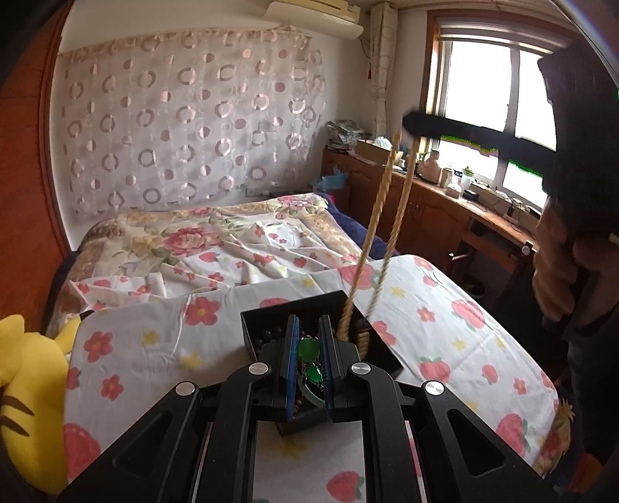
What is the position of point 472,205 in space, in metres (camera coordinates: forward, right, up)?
(1.189, 1.009, 0.356)

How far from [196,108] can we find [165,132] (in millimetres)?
300

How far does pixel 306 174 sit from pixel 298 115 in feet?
1.949

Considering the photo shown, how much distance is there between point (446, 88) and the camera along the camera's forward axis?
134.3cm

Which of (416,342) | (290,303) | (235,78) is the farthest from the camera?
(235,78)

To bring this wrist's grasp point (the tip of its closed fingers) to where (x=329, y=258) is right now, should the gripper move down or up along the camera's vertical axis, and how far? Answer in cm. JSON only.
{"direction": "up", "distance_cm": 5.2}

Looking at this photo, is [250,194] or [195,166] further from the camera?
[250,194]

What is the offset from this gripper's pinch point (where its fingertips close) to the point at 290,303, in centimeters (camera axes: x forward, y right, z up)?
(13.4, -2.1, -1.1)

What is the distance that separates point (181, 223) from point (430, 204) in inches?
56.67

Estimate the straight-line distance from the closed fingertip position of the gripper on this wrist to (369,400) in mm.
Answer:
70

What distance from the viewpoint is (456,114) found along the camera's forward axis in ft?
4.563

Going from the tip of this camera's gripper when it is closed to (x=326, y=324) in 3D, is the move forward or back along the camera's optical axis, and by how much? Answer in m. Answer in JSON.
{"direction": "back", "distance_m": 0.021}

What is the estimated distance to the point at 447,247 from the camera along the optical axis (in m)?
1.280

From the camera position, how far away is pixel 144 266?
0.754 metres

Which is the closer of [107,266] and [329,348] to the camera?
[329,348]

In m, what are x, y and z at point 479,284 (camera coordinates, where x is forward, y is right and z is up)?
(1.340, 1.181, -0.148)

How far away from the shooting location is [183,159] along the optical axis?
5.136ft

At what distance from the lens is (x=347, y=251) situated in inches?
39.83

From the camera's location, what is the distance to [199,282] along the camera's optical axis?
71.8 cm

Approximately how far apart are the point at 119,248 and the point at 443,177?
6.409 feet

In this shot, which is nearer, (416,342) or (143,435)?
(143,435)

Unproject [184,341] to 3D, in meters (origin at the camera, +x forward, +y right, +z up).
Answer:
(0.259, -0.157, -0.098)

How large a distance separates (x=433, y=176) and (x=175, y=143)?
1954mm

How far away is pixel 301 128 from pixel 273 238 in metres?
1.384

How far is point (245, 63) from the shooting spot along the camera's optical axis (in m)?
1.327

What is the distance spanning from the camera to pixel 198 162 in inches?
64.91

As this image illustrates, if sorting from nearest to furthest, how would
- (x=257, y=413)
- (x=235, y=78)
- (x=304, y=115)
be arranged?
(x=257, y=413)
(x=235, y=78)
(x=304, y=115)
